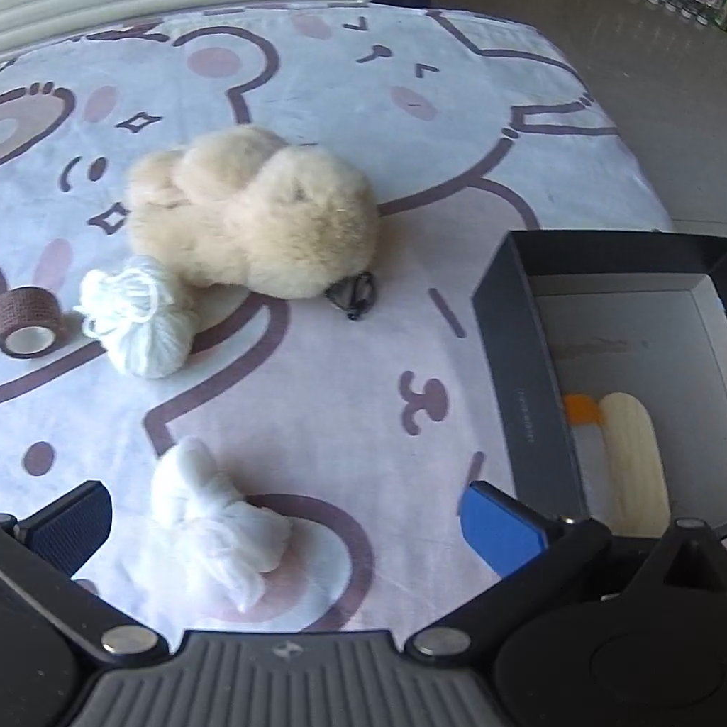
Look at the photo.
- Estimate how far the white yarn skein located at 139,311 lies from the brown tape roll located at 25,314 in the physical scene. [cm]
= 7.3
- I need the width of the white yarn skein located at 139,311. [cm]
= 5.8
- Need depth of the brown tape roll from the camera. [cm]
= 26.8
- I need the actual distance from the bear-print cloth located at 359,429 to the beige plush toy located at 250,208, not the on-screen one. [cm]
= 12.3
